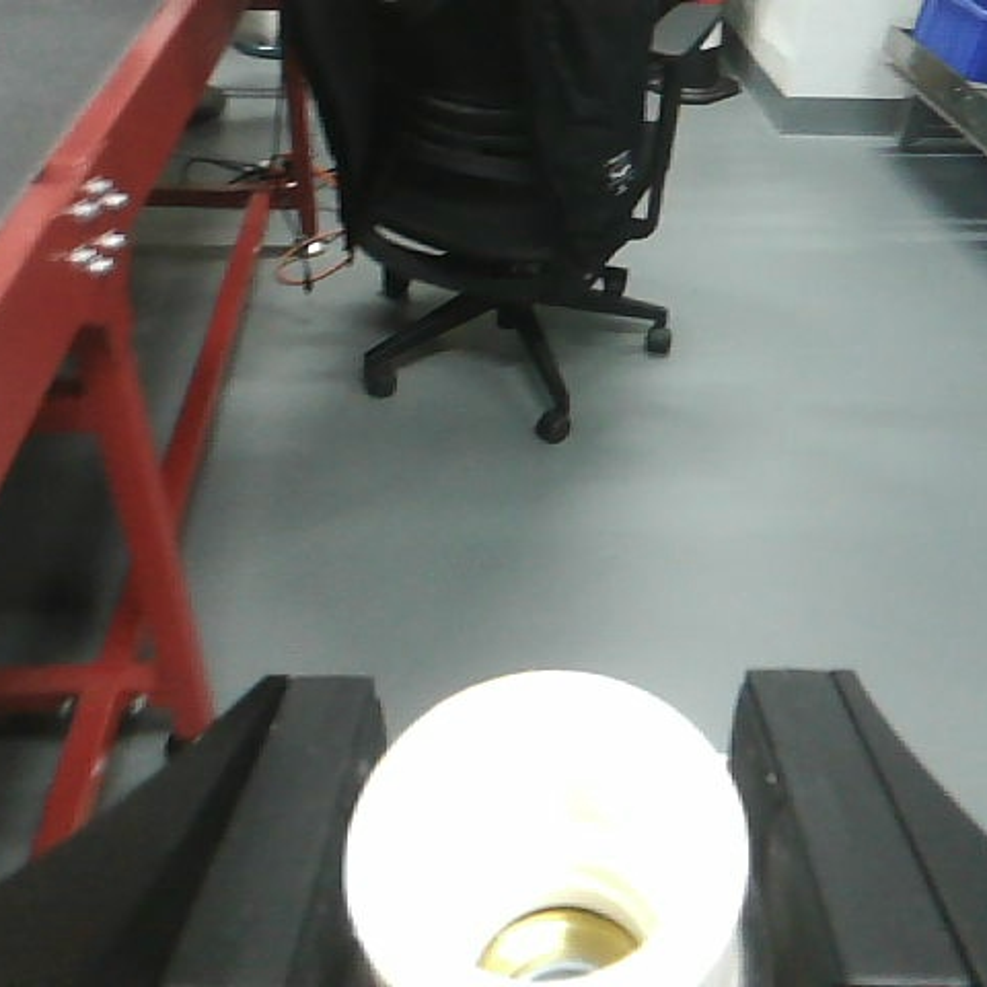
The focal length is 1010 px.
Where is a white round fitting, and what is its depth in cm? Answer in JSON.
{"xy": [550, 813], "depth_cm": 10.6}
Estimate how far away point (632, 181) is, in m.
1.549
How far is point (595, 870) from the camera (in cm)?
10.5
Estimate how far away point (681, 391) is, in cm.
194.1
